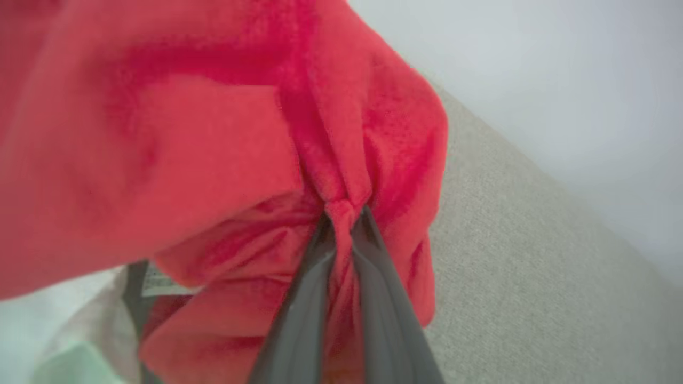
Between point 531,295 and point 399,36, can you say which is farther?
point 399,36

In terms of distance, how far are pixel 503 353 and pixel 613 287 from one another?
0.18 meters

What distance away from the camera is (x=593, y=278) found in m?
0.23

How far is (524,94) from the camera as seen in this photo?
31.7 centimetres

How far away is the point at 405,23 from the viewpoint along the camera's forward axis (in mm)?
311

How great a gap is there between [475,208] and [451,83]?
21.6cm

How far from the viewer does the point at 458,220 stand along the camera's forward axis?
197mm

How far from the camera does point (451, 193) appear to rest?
207 mm

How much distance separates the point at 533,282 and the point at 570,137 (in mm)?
257

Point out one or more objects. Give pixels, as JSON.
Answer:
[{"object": "white label", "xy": [160, 279]}, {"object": "garment", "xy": [214, 150]}]

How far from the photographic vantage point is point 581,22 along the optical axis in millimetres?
245

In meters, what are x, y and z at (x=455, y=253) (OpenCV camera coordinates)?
(0.081, 0.036, 0.182)

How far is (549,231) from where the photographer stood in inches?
9.28

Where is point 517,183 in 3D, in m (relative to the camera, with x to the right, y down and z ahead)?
(0.170, -0.018, 0.244)

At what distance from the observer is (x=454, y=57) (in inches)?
12.54

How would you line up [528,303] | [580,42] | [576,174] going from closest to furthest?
1. [528,303]
2. [580,42]
3. [576,174]

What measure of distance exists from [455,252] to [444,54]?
0.27 m

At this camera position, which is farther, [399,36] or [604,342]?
[399,36]
